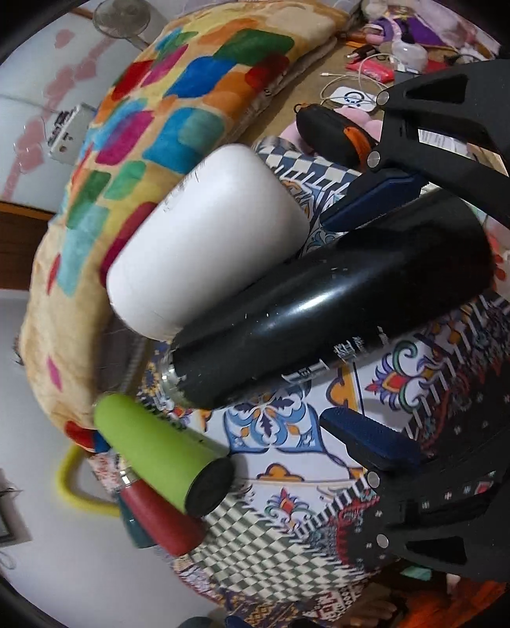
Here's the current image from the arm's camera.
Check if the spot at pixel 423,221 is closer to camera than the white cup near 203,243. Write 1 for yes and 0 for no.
1

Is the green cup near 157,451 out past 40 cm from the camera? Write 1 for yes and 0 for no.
0

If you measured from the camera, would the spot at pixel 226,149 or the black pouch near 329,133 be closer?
the spot at pixel 226,149

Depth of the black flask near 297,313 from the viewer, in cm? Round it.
around 11 cm

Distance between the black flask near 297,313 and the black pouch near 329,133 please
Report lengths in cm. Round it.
around 28 cm

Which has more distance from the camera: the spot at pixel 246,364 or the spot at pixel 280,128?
the spot at pixel 280,128

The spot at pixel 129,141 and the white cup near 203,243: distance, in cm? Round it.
around 50 cm

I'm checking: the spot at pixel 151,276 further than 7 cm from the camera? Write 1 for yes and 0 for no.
1

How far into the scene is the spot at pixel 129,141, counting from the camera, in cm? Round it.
around 36 cm

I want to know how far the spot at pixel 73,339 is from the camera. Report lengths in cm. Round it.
around 35 cm

